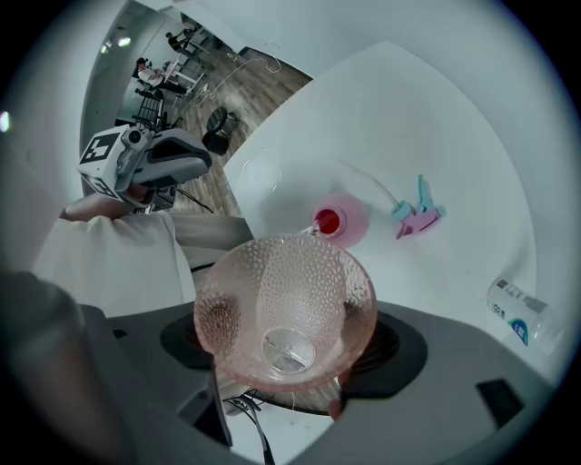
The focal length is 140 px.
Prompt: Looking at this photo, is the surface at (221, 182) farther from the camera than the surface at (396, 186)? Reply YES or NO.
Response: YES

Prompt: Looking at this photo, is the surface at (196, 184) farther from the camera than the surface at (211, 123)? Reply YES or NO.
Response: YES

Prompt: Looking at this photo, is the surface at (368, 250) farther from the camera than the surface at (214, 136)? Reply YES or NO.
Response: NO

Prompt: depth from camera for the surface at (170, 222)
Response: approx. 0.21 metres

Prompt: How far is the surface at (170, 222) to the surface at (211, 123)?
Response: approx. 1.79 metres

